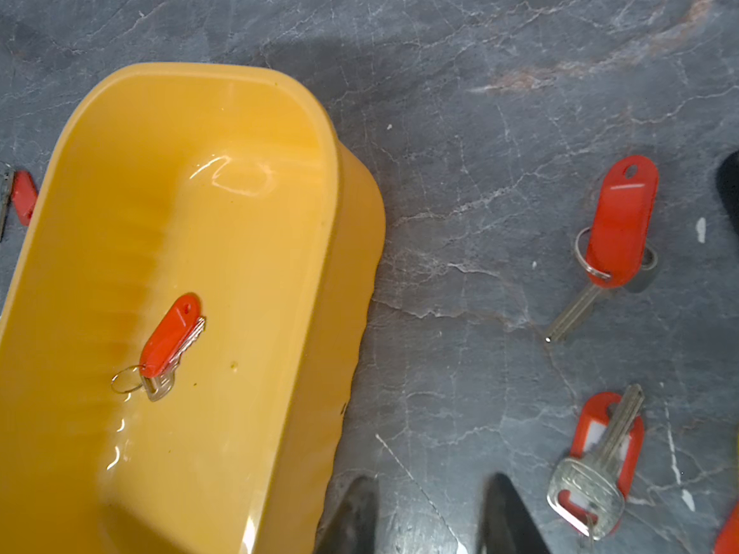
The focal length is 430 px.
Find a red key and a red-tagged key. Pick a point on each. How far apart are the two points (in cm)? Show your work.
Red key: at (25, 186), depth ≈ 32.2 cm
Red-tagged key: at (630, 181), depth ≈ 16.2 cm
Difference across the image ≈ 38.2 cm
Depth difference = 32.2 − 16.2 = 16.0 cm
Total distance = √(difference across the image² + depth difference²) = √(38.2² + 16.0²) = 41.4 cm
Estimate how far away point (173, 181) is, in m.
0.25
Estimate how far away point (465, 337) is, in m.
0.19
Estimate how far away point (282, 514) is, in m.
0.15
